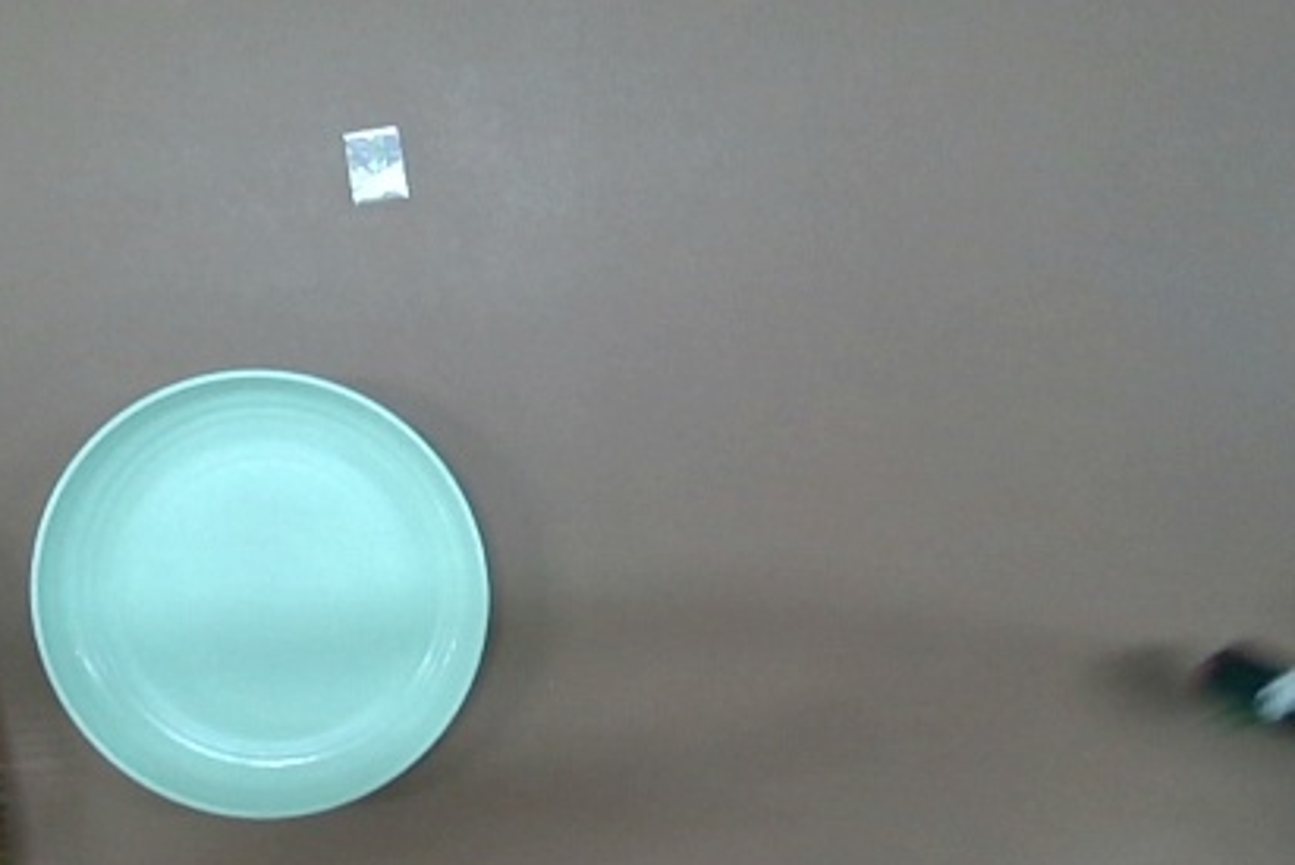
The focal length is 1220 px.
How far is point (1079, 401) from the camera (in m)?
0.54
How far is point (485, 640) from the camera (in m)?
0.55
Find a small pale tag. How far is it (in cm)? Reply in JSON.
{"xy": [372, 168], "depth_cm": 51.8}
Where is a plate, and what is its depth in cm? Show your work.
Location: (259, 596)
Endpoints: (33, 596), (488, 596)
Apparent size = 488 - 33 = 455 px
True size ~ 19.5 cm
Distance = focal length * true size / apparent size = 1220 * 19.5 / 455 = 52.3 cm
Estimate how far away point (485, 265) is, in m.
0.53
